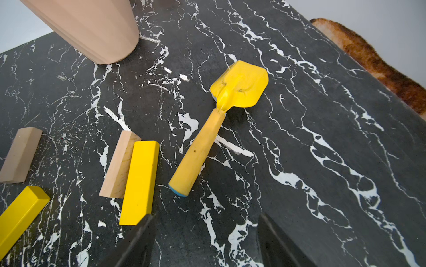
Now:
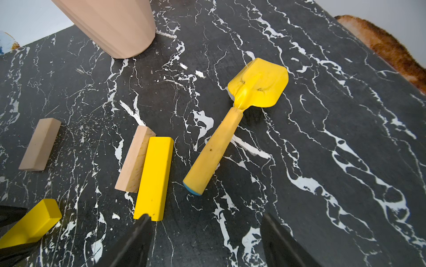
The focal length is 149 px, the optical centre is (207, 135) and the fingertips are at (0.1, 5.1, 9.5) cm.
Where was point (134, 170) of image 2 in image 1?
[118, 176]
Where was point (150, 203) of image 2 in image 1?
[136, 208]
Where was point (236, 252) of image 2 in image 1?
[223, 250]
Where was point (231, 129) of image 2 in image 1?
[214, 130]
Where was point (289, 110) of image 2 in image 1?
[270, 109]
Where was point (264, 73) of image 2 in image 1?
[245, 74]
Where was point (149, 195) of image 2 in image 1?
[135, 200]
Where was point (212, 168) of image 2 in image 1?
[197, 168]
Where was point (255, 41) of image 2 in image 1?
[237, 44]
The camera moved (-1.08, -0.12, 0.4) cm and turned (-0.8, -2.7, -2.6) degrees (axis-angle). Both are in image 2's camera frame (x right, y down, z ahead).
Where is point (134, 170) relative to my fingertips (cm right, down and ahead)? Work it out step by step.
Same point in image 1: (118, 176)
Lens distortion: small
Corrected for the turn = (118, 176) rotated by (0.8, 2.7, 2.6) degrees = (126, 169)
Shift in x = 126 - 134 = -8 px, too small to triangulate
Depth by eye ~ 17.7 cm
Right of the camera ~ -8.6 cm
Down from the camera ~ 3.9 cm
Offset = (right, down, depth) - fingertips = (-8.6, 3.9, 17.7) - (0.1, 5.1, 9.5) = (-8.7, -1.2, 8.2) cm
If I closed now, would that point be between the fingertips? no
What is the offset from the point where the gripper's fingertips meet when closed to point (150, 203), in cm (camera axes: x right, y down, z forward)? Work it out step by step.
Same point in image 1: (136, 208)
Lens distortion: small
Corrected for the turn = (136, 208) rotated by (0.8, 2.7, 2.6) degrees = (142, 201)
Shift in x = 142 - 150 = -8 px, too small to triangulate
Depth by eye ~ 16.7 cm
Right of the camera ~ -6.3 cm
Down from the camera ~ 7.1 cm
Offset = (right, down, depth) - fingertips = (-6.3, 7.1, 16.7) - (0.1, 5.1, 9.5) = (-6.4, 2.0, 7.2) cm
If I closed now, would that point be between the fingertips? no
